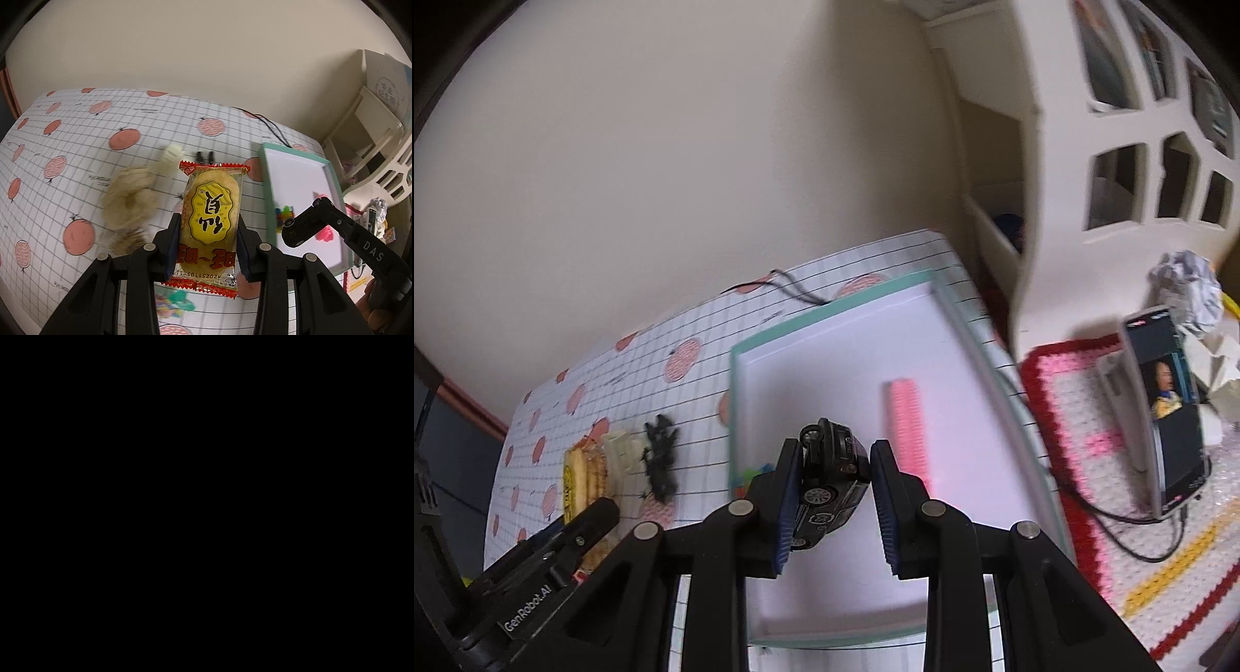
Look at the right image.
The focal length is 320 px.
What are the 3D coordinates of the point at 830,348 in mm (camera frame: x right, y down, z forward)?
(-2, -16, 320)

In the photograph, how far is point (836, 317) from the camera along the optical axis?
1.071ft

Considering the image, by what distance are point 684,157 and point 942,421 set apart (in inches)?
18.44

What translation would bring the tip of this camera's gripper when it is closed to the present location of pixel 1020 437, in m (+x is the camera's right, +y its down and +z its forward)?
(0.133, 0.015, 0.065)

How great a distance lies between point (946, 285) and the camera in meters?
0.276

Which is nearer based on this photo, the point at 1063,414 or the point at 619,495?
the point at 1063,414

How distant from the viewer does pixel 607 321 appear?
1.868 ft

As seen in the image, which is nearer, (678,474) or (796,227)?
(678,474)

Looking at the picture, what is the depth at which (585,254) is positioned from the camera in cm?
43.6

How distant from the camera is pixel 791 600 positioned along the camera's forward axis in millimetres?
195

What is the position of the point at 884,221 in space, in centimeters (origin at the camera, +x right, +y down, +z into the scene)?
(8.3, -22.6, 46.1)

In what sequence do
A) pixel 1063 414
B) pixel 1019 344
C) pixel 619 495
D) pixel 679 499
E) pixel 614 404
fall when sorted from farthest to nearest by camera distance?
1. pixel 614 404
2. pixel 619 495
3. pixel 679 499
4. pixel 1019 344
5. pixel 1063 414

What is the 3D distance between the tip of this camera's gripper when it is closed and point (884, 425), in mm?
133

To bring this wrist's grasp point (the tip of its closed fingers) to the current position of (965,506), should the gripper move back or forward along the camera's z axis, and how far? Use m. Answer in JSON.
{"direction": "forward", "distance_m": 0.068}

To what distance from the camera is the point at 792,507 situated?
0.095 meters

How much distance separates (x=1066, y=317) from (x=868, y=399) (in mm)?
196

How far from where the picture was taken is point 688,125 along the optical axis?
1.021 feet

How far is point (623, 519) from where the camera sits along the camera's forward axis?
28.7cm

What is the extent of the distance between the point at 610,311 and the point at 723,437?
471 mm

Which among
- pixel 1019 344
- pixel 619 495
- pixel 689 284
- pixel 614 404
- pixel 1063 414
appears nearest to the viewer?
pixel 1063 414

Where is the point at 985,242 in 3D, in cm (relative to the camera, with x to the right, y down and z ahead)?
(22.7, -18.2, 40.8)

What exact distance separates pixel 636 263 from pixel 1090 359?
66.7cm

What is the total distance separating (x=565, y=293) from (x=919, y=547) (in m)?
0.759

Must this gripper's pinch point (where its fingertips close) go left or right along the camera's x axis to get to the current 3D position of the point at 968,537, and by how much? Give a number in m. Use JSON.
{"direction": "right", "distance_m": 0.032}

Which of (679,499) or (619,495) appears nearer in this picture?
(679,499)

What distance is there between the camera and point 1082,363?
224mm

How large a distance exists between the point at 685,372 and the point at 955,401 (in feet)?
1.075
